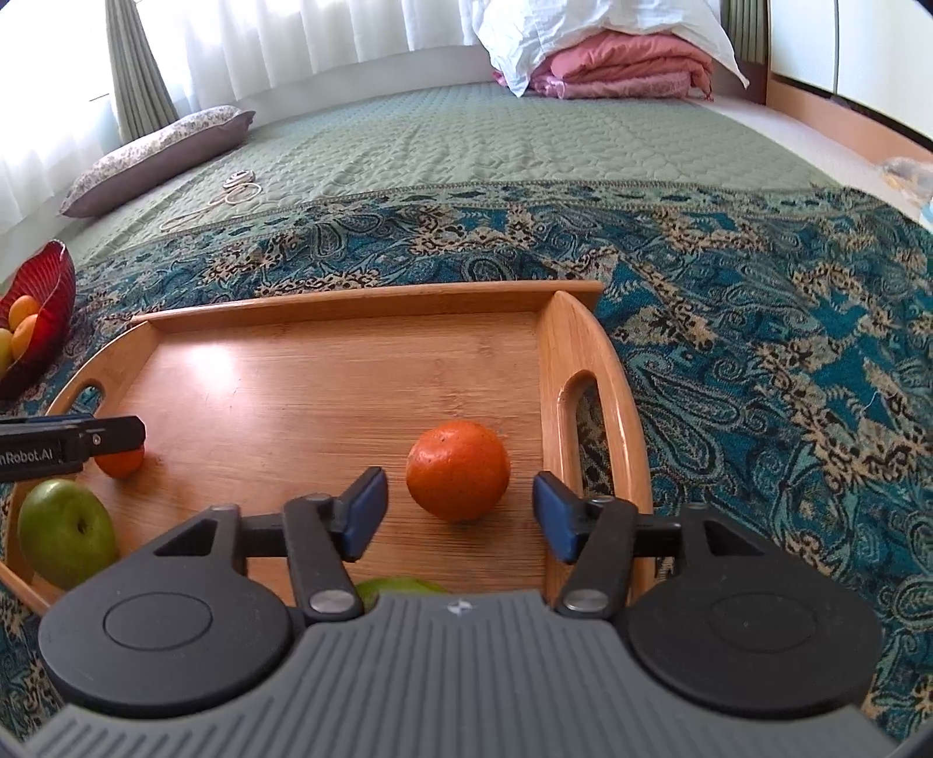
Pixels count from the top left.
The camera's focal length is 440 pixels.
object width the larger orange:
3.5 cm
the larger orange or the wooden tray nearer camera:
the larger orange
